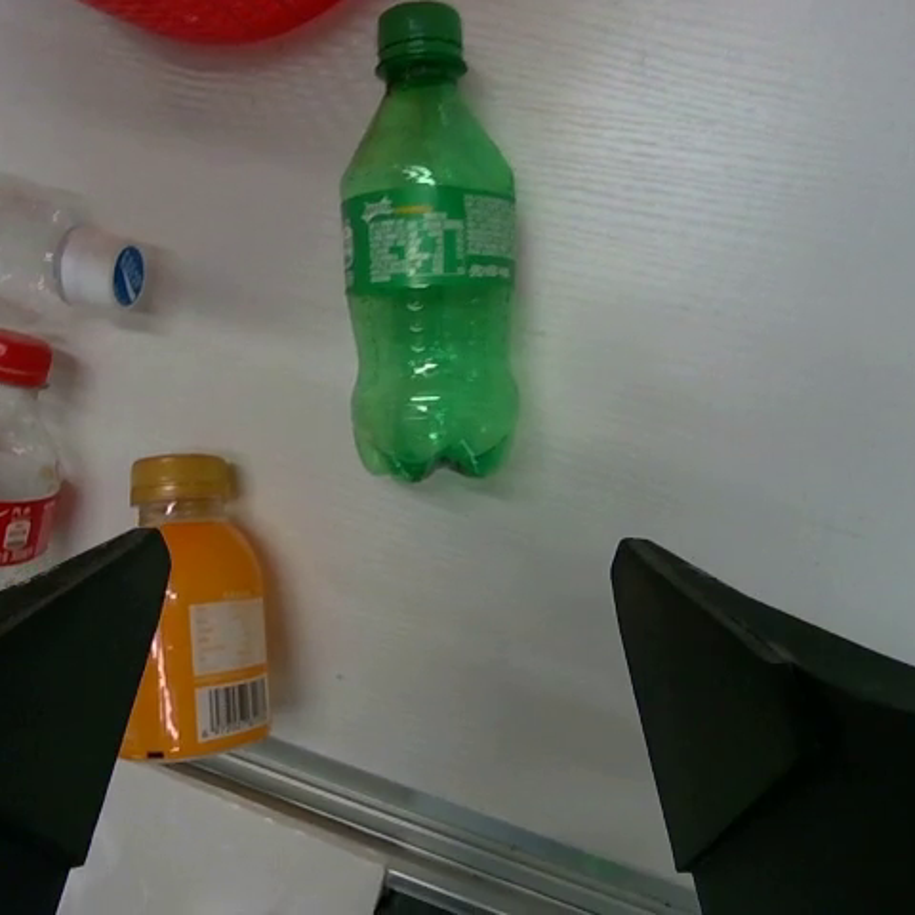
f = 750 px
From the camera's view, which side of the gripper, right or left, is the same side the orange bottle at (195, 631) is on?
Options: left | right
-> left
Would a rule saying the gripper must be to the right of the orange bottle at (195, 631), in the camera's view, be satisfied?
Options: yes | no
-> yes
